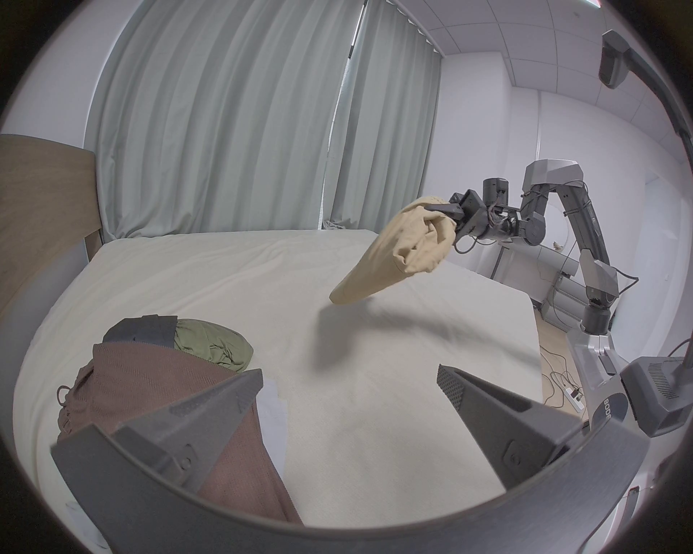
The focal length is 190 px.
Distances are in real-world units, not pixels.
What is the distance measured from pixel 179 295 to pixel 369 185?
169.2cm

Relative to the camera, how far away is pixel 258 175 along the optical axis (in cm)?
99.6

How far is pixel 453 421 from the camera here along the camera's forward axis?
0.724 feet

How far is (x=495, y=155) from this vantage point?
5.006ft

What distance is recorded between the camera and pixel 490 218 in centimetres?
28.9

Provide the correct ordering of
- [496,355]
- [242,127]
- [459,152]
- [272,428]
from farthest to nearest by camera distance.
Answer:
[459,152] → [242,127] → [496,355] → [272,428]

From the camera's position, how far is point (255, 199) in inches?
41.62

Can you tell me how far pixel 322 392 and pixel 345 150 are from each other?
1574mm

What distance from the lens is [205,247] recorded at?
684 millimetres

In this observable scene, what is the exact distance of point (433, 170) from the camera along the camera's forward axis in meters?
1.911

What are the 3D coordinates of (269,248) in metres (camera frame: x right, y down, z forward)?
(-0.351, -0.131, 0.809)

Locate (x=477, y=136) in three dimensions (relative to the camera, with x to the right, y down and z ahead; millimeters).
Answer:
(1510, -1619, 1548)

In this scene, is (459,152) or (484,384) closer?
(484,384)

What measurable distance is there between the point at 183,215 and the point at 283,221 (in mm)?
648

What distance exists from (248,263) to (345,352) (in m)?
0.485

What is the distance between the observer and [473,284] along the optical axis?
2.712ft

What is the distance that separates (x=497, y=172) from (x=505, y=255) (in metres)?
1.040

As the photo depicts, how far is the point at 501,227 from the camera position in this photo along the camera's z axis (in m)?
0.300

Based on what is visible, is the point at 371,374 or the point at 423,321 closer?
the point at 371,374

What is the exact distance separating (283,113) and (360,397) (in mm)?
1412

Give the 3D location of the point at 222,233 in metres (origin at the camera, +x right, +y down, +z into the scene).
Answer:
(-0.715, -0.256, 0.945)

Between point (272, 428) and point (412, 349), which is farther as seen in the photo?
point (412, 349)

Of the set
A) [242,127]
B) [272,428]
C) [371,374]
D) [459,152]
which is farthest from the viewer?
[459,152]
